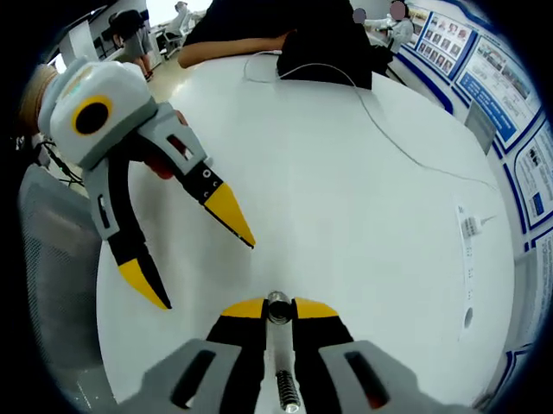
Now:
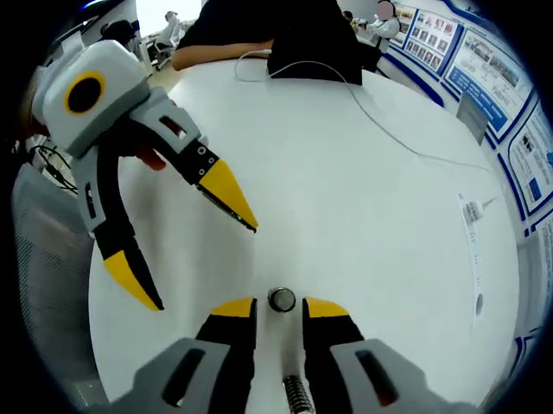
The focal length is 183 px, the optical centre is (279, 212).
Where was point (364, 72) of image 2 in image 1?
[374, 75]
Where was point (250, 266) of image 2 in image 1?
[250, 270]
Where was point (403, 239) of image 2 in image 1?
[397, 251]
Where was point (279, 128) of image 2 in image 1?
[284, 135]
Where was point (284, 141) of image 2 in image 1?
[289, 148]
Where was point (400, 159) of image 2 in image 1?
[402, 171]
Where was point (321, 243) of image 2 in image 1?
[317, 252]
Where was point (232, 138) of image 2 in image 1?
[237, 143]
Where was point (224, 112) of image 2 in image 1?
[230, 114]
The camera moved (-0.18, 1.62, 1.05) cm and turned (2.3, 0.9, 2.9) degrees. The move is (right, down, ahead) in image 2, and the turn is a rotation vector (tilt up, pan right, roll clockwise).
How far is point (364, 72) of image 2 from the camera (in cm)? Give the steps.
Same point in image 1: (374, 75)
Lens distortion: too large to triangulate
Depth ~ 40.1 cm
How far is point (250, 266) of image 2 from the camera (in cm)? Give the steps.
Same point in image 1: (250, 270)
Lens distortion: small
Corrected for the turn = (250, 270) rotated by (-2.3, -0.9, -2.9) degrees = (250, 280)
Shift in y = 280 - 266 = 14 px
Pixels from centre = 280 - 212 = 68 px
Depth = (focal length * move down - pixels from centre * move ahead) / shift = (183 * 1.62 - 68 * 1.05) / 14 = (296.46 - 71.4) / 14 = 225.06 / 14 = 16.1 cm
